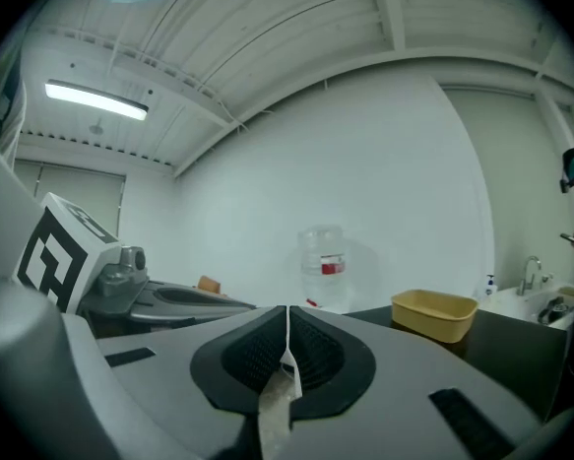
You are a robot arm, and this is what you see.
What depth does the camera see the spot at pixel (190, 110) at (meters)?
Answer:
Roughly 1.355 meters from the viewpoint.
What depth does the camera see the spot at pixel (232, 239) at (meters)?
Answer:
Roughly 1.546 meters from the viewpoint.
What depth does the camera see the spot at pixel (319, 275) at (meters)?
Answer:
Roughly 0.746 meters from the viewpoint.
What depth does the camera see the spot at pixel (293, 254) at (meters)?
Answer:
Roughly 1.148 meters from the viewpoint.
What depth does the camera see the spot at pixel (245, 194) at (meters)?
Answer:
Roughly 1.482 meters from the viewpoint.
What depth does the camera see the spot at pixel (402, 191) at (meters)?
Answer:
Roughly 0.761 meters from the viewpoint.
